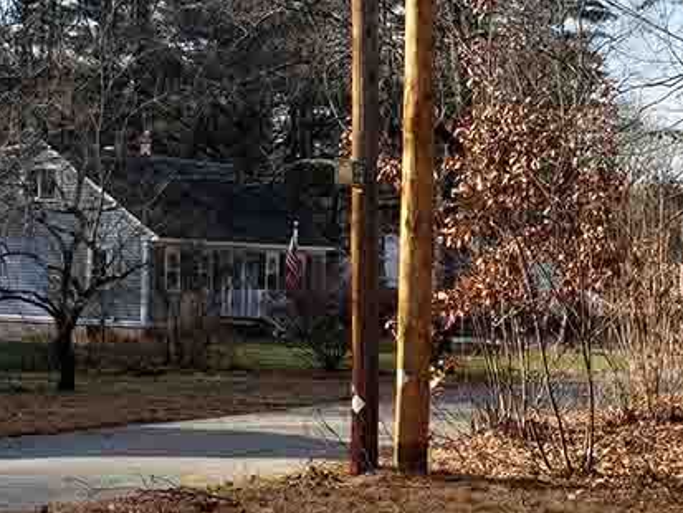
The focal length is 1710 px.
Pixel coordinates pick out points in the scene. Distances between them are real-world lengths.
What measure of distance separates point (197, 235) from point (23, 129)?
12488mm

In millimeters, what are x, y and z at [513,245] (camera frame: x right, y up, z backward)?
(1626, 103, -16088)

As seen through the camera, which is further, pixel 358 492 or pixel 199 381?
pixel 199 381

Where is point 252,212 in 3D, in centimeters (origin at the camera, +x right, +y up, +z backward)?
(-255, 125, -4964)

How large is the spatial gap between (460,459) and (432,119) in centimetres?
353

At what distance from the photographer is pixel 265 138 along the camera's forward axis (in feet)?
169

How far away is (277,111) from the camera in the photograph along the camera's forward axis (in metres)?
51.4

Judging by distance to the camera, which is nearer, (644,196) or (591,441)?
(591,441)

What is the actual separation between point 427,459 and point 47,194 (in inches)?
842

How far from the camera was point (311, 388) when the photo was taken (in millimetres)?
30942

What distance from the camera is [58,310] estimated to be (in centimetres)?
3068

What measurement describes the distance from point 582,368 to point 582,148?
7.66 feet

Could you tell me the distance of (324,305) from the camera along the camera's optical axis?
34756 mm

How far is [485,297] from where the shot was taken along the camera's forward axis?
53.2 feet

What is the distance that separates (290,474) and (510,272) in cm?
291

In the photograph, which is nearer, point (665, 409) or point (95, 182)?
point (665, 409)

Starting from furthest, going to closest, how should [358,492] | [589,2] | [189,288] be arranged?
1. [189,288]
2. [589,2]
3. [358,492]

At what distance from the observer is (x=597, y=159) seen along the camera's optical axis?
649 inches

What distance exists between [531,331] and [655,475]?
3067 mm

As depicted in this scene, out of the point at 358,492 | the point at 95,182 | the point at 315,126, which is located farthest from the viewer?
the point at 315,126

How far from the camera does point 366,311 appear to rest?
14385 mm

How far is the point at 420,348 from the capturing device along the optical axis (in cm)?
1400

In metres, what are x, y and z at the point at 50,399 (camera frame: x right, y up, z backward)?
(-4.56, -2.26, -27.31)
